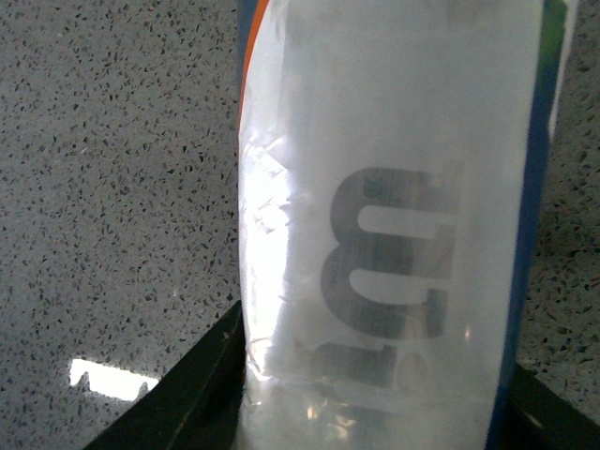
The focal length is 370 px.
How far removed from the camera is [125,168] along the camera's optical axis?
156mm

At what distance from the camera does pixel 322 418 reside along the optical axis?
2.58 inches

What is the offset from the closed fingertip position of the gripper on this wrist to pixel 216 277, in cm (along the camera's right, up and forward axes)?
(-4.0, 0.4, 4.2)

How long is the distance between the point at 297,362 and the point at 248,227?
26mm

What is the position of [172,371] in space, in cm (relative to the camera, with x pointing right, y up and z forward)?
(-2.4, -2.6, 6.9)

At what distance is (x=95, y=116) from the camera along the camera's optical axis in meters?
0.16

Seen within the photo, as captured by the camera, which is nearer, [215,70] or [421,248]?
[421,248]

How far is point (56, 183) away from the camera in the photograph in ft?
0.54

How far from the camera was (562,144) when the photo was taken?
0.11 m

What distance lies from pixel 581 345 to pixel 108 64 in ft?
0.68

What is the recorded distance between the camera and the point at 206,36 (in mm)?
146

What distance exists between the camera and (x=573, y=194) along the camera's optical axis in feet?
0.37

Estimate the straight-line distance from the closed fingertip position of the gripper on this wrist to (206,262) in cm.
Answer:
6.3

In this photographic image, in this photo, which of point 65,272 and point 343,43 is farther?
point 65,272

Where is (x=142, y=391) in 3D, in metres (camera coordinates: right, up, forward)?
(-0.064, -0.066, 0.151)

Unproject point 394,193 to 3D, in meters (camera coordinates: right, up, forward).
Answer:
(0.015, 0.006, 0.060)

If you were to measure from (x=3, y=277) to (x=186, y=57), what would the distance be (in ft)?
0.44

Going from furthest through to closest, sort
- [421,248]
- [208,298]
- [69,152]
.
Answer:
[69,152] → [208,298] → [421,248]

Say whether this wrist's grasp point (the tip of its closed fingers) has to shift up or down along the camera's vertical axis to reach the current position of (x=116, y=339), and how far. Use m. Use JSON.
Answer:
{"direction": "down", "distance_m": 0.024}

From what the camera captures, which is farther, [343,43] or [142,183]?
[142,183]

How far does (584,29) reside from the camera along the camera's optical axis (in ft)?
0.37

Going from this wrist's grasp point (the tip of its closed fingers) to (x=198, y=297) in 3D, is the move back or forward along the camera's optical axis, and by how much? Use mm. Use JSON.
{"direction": "forward", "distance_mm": 44}

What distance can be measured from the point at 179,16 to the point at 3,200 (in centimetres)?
11.9

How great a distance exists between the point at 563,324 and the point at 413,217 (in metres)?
0.09

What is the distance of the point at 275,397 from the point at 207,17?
14.2cm

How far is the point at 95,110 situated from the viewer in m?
0.16

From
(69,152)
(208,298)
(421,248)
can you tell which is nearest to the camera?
(421,248)
